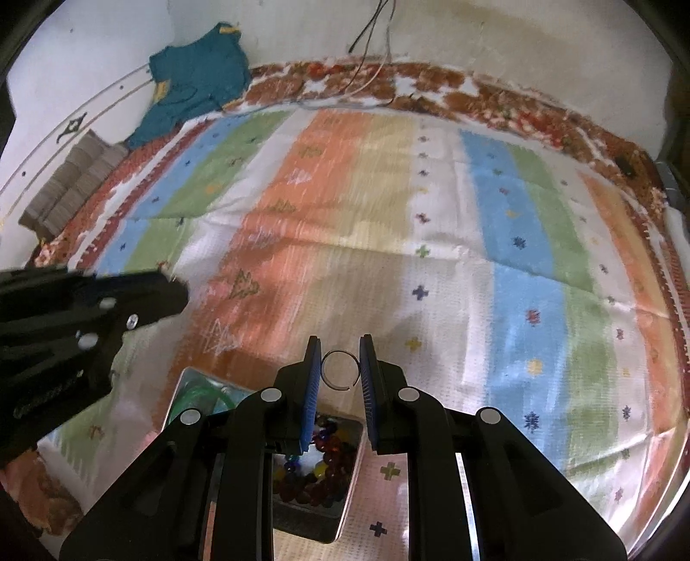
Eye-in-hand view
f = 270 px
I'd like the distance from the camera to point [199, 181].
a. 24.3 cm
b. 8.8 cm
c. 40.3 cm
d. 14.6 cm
c
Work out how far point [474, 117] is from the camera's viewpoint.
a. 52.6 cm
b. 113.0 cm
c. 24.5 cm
a
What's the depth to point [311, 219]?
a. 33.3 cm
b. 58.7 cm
a
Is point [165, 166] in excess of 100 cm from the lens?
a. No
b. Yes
a
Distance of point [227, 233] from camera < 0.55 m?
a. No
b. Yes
b
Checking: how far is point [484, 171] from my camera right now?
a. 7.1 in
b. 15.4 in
b
